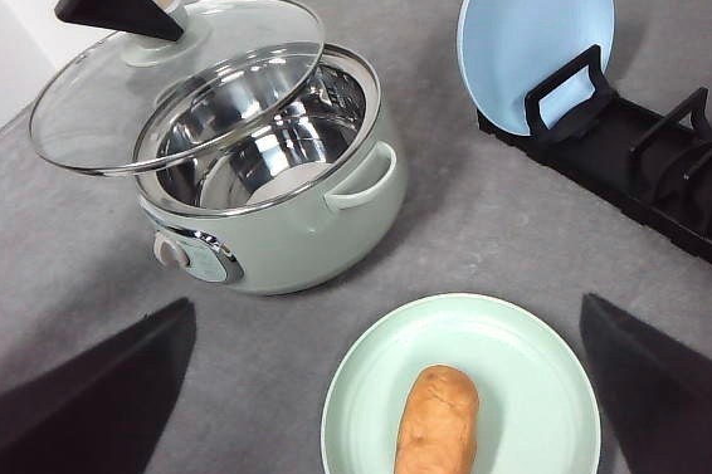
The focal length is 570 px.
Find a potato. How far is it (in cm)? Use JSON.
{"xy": [438, 424], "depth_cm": 38.1}
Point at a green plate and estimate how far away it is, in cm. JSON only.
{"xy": [528, 381], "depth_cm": 43.4}
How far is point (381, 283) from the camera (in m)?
0.532
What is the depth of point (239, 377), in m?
0.496
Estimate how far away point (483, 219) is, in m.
0.558
